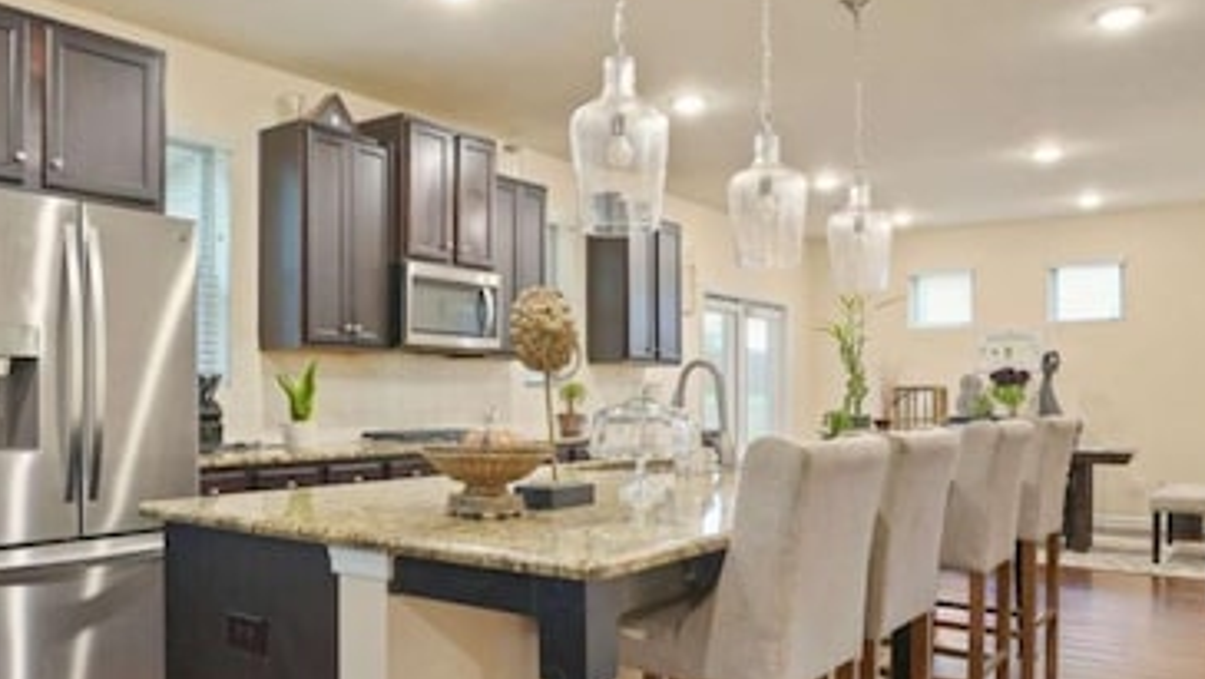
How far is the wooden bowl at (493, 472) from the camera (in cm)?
201.0
